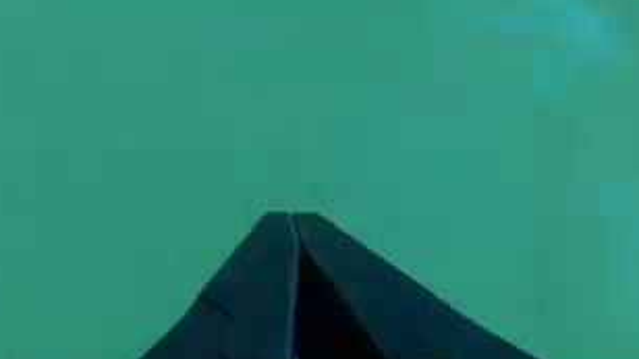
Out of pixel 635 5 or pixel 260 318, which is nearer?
pixel 260 318

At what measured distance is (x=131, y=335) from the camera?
203mm

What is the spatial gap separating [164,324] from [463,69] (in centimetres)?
14.5

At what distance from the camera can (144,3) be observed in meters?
0.244

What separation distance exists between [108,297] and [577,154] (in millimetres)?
173

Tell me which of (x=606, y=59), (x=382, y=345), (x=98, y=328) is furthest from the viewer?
(x=606, y=59)

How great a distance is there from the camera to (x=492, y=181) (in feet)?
0.810

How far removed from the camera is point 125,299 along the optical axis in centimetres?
20.6

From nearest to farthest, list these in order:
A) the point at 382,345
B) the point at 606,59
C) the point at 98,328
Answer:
the point at 382,345 → the point at 98,328 → the point at 606,59

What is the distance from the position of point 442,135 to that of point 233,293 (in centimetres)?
18.4

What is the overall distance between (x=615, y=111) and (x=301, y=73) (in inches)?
4.75

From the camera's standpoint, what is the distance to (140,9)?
243 mm

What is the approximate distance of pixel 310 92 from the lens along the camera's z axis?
0.245m

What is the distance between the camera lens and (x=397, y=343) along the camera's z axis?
68 millimetres

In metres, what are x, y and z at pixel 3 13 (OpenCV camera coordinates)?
(-0.116, -0.061, 0.231)

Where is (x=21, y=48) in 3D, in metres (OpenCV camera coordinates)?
(-0.107, -0.047, 0.228)

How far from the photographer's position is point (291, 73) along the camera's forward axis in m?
0.246

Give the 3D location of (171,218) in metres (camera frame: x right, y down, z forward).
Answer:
(-0.049, 0.013, 0.218)

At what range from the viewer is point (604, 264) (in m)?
0.244

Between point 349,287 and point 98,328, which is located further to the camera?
point 98,328

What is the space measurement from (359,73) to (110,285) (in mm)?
117
